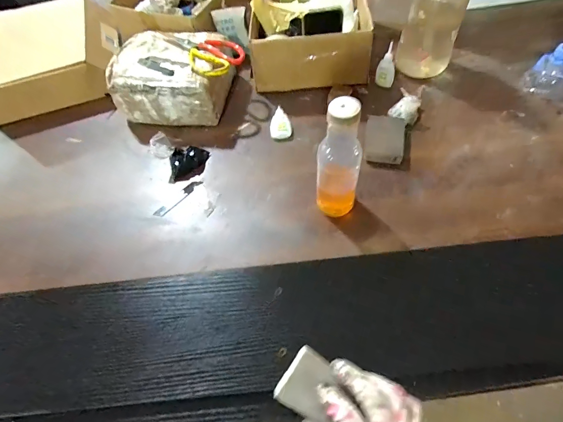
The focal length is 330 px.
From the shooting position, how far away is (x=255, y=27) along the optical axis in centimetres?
69.4

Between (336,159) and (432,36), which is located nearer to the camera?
(336,159)

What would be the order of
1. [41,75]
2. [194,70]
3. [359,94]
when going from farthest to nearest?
[41,75] → [359,94] → [194,70]

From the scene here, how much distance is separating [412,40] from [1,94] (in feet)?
2.910

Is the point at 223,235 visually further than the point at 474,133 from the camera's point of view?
No

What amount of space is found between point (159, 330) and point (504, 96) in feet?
2.499

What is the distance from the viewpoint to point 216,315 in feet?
1.290

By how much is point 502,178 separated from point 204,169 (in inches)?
21.02

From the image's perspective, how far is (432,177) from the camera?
591 mm

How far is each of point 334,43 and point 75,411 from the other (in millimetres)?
723

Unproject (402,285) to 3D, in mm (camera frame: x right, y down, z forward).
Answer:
(150, 92, 412)

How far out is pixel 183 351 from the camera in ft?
1.222

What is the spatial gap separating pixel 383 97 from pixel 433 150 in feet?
0.564

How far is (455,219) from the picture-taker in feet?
1.769

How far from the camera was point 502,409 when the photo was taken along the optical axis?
1.041 meters

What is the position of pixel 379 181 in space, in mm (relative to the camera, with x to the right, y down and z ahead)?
(174, -52, 586)

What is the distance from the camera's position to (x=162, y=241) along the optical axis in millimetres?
552

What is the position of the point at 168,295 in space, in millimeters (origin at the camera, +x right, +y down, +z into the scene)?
(-138, 103, 405)

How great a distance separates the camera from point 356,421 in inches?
10.70

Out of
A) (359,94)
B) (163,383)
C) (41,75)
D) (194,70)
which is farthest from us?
(41,75)

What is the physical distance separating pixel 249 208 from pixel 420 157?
1.081 feet

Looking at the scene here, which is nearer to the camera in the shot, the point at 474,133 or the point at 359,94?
the point at 474,133

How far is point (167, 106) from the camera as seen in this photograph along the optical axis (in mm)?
650
